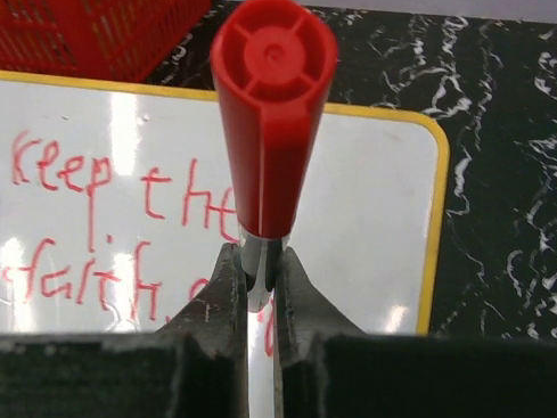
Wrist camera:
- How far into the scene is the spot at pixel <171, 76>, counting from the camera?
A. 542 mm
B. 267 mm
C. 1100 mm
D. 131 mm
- A. 542 mm
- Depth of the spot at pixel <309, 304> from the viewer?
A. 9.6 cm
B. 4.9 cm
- A. 9.6 cm
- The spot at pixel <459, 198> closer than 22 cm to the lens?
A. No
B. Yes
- A. No
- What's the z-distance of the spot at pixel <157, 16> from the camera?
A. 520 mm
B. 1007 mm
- A. 520 mm
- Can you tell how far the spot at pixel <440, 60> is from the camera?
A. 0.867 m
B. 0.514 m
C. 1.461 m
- B. 0.514 m
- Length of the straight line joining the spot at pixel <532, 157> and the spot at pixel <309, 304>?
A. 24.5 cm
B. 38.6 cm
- B. 38.6 cm
